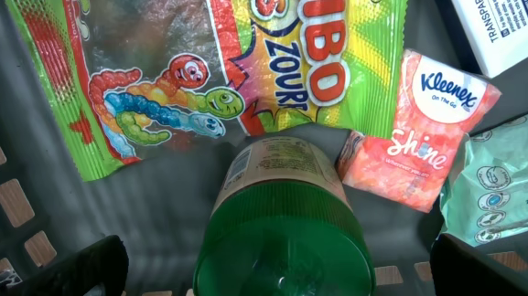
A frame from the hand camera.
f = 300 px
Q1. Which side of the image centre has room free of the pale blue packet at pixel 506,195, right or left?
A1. left

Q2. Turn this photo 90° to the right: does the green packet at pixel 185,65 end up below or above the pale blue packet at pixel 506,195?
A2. above

